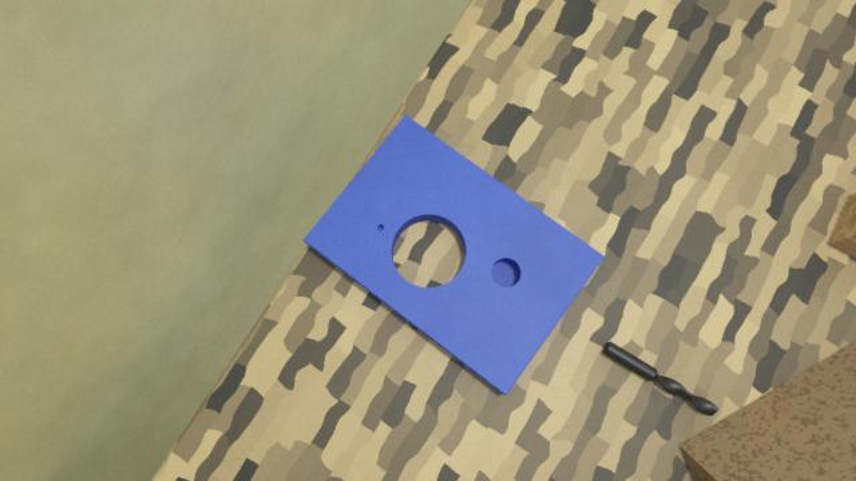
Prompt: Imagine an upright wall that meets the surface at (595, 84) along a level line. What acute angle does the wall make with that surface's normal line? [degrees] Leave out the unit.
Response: 0

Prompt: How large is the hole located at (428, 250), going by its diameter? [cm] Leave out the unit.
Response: 4.7

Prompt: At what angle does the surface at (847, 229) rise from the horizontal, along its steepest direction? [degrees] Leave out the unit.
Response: 90

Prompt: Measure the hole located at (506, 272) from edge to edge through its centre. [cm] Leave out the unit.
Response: 1.9

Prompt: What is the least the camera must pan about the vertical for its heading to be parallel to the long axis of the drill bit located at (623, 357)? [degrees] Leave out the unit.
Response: 57

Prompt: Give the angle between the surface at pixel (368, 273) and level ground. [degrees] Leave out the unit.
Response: 0

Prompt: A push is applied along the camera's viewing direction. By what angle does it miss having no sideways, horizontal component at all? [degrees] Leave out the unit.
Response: 12

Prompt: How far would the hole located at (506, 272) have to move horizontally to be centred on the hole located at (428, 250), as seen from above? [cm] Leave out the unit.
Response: 5.0

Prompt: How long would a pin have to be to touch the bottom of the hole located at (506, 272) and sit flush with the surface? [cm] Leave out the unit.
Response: 1.4

